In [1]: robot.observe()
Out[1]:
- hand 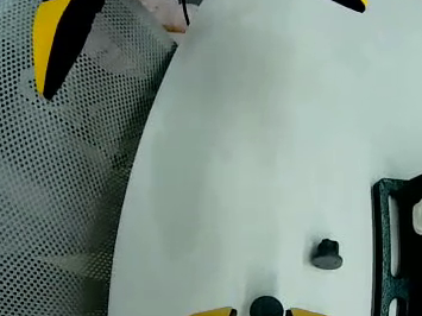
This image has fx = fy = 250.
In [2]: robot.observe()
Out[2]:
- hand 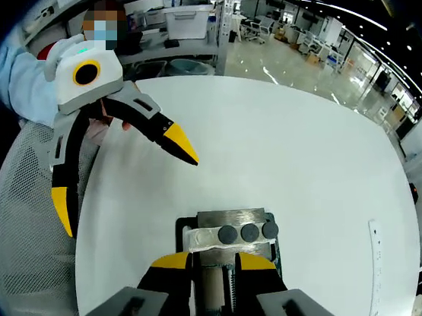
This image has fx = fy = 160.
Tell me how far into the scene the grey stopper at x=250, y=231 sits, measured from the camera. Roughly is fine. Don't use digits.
fourteen centimetres

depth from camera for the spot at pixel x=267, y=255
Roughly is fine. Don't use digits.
fourteen centimetres

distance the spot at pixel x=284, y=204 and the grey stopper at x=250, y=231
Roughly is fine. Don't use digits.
eleven centimetres

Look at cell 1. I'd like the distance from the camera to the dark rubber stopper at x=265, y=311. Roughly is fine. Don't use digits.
eleven centimetres

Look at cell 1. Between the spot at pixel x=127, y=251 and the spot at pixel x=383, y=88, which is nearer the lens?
the spot at pixel x=127, y=251

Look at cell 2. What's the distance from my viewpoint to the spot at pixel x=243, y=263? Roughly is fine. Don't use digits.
eight centimetres

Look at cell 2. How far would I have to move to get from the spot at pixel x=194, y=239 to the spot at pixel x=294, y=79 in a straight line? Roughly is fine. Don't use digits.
two hundred ninety-eight centimetres

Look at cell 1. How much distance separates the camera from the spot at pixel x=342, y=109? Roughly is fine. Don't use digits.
seventeen centimetres

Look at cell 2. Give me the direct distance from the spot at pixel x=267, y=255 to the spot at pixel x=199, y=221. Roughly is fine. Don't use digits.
nine centimetres

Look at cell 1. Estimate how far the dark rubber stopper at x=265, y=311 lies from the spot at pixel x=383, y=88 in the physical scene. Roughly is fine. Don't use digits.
twenty-one centimetres

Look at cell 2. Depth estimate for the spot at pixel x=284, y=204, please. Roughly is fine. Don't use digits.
twenty-two centimetres

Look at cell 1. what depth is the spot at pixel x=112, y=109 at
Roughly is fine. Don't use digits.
nineteen centimetres

